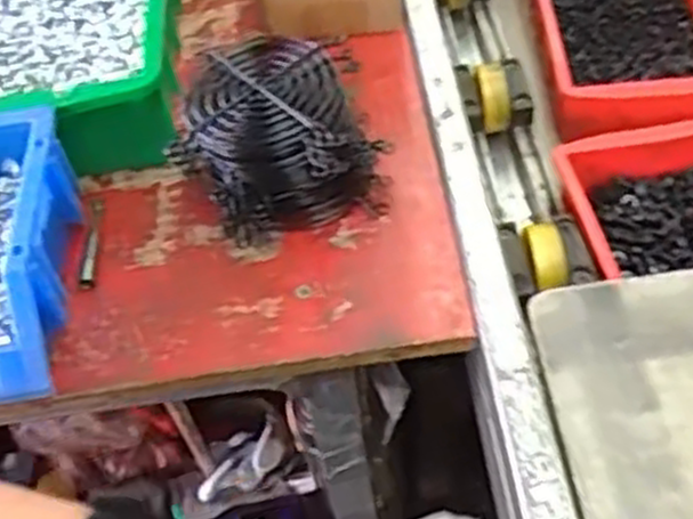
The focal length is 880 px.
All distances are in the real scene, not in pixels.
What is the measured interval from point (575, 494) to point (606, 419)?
0.131 feet

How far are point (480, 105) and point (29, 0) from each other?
0.308 m

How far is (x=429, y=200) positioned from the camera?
505 mm

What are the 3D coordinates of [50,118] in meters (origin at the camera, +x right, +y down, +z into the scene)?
(-0.165, -0.080, 0.496)

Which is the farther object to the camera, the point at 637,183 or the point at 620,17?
the point at 620,17

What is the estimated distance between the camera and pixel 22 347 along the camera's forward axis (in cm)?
43.1

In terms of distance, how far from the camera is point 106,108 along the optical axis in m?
0.502

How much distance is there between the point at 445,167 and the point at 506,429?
0.546 feet

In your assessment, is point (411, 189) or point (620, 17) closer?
point (411, 189)

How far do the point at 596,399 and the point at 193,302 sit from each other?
0.216m

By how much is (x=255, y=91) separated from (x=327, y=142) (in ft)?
0.178

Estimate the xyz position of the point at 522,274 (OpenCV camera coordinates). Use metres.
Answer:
(0.099, 0.008, 0.495)

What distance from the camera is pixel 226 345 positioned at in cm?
46.4

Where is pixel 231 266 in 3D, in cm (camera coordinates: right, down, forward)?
(-6.4, 0.3, 49.8)

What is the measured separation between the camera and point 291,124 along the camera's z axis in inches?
18.35

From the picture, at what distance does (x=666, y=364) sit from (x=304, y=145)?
0.695 feet

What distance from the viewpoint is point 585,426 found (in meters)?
0.410

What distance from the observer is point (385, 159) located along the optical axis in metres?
0.517

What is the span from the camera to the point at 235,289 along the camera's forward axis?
48.8 cm

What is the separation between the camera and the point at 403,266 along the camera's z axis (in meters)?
0.483
